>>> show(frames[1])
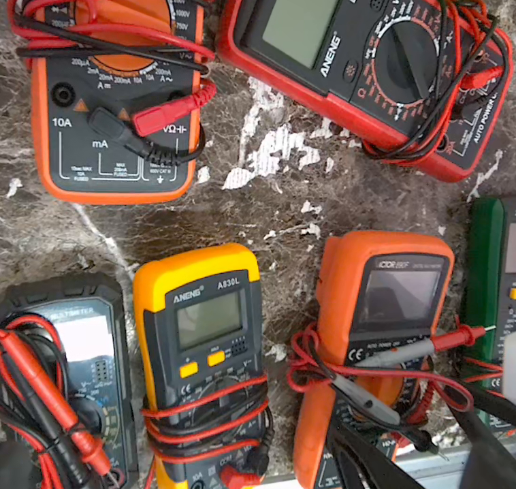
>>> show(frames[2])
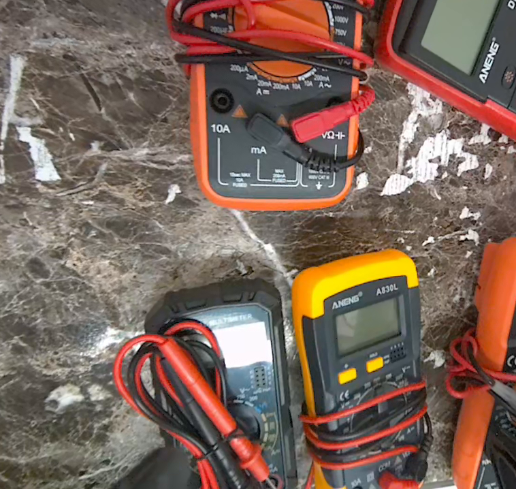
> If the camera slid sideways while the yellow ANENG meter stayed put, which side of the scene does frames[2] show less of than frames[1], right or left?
right
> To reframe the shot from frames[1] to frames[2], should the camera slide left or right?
left
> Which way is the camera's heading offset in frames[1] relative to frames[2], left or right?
right
